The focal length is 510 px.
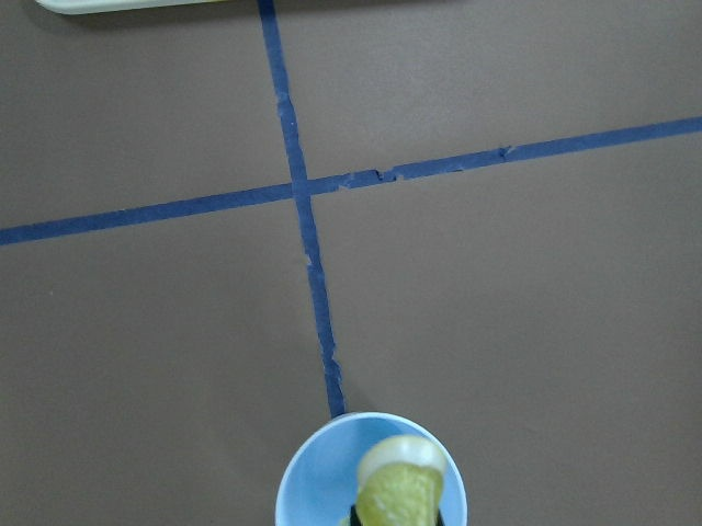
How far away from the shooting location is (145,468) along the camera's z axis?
27.8 centimetres

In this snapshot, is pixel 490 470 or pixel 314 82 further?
pixel 314 82

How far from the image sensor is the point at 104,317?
289mm

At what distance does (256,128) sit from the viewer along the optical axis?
0.311 m

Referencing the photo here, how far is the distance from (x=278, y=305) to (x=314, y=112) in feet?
0.399

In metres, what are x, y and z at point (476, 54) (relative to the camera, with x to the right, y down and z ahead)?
(0.080, -0.134, 0.327)

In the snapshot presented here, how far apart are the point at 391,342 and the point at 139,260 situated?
0.154 m

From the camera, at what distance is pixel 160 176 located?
0.303 meters

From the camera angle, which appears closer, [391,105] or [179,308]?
[179,308]

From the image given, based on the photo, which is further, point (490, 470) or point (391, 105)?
point (391, 105)

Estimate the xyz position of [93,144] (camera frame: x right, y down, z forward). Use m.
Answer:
(-0.155, -0.071, 0.304)

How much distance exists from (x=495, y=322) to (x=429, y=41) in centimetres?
18.4

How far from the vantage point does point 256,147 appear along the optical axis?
1.015ft

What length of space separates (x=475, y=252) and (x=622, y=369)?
111 mm

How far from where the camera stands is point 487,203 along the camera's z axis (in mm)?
312

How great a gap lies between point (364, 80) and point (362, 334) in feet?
0.522

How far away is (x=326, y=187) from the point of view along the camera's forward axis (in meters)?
0.308

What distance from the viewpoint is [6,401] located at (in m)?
0.279

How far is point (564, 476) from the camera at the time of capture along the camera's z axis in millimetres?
289

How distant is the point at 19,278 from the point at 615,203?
35.9cm

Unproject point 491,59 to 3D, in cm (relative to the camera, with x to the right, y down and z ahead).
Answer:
(9.0, -13.0, 32.7)
